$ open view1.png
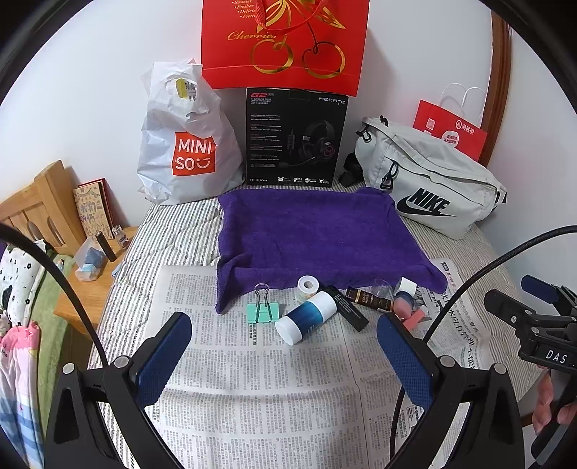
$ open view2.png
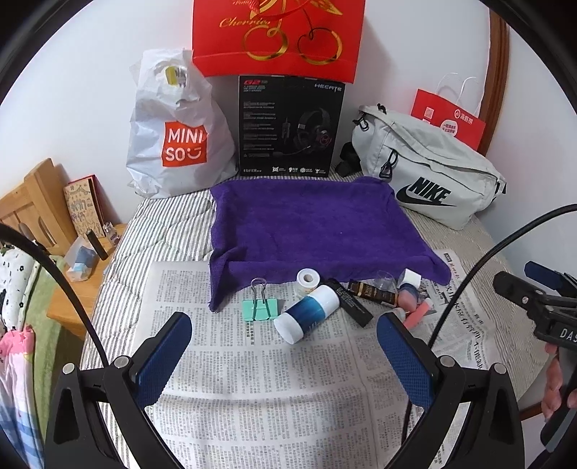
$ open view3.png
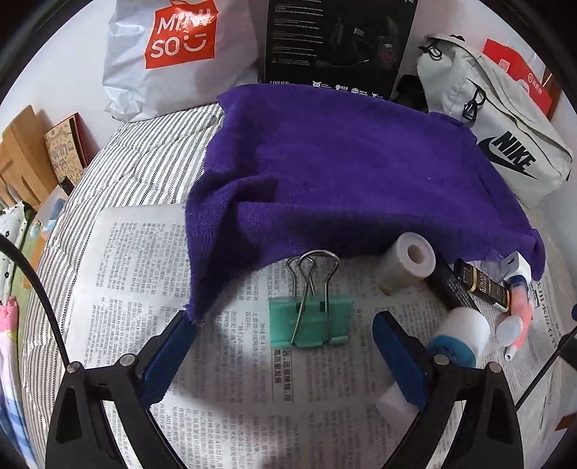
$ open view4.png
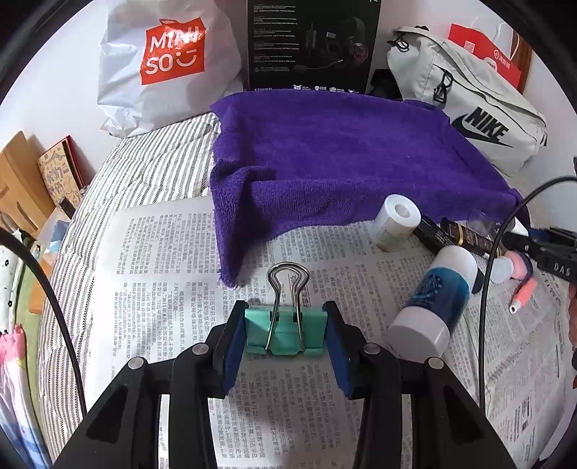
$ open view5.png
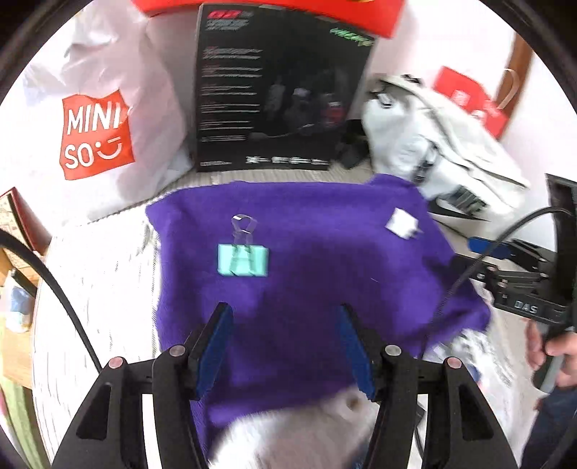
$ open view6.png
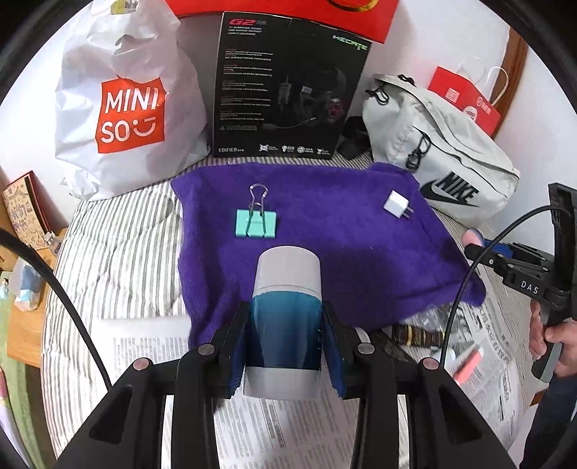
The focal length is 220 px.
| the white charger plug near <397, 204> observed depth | 288 millimetres. |
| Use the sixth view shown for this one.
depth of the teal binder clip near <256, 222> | 229 millimetres. |
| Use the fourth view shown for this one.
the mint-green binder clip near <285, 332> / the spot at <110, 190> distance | 242 millimetres. |
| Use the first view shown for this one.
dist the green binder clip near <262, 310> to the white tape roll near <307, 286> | 70 millimetres. |
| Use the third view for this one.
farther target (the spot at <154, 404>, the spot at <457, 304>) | The spot at <457, 304>. |
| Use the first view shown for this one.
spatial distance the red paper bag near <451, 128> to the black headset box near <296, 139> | 420 millimetres. |
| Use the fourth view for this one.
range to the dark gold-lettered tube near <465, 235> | 148 millimetres. |
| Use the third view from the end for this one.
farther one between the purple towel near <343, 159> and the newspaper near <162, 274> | The purple towel. |
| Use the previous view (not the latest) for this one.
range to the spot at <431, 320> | 205 millimetres. |
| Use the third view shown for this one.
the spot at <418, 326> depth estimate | 116 millimetres. |
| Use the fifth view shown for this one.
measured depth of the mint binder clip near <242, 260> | 195 millimetres. |
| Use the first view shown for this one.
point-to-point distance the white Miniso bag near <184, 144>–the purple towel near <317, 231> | 300 millimetres. |
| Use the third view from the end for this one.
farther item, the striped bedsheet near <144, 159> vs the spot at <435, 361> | The striped bedsheet near <144, 159>. |
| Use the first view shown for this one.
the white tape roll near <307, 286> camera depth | 299 millimetres. |
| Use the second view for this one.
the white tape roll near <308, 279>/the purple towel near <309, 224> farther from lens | The purple towel. |
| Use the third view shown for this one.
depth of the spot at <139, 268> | 122 millimetres. |
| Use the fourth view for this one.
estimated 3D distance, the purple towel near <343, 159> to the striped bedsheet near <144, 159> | 233 millimetres. |
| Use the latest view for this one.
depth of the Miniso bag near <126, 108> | 147 millimetres. |
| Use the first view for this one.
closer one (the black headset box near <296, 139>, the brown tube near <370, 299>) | The brown tube. |
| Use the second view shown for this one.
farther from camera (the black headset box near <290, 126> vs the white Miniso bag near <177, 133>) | The black headset box. |
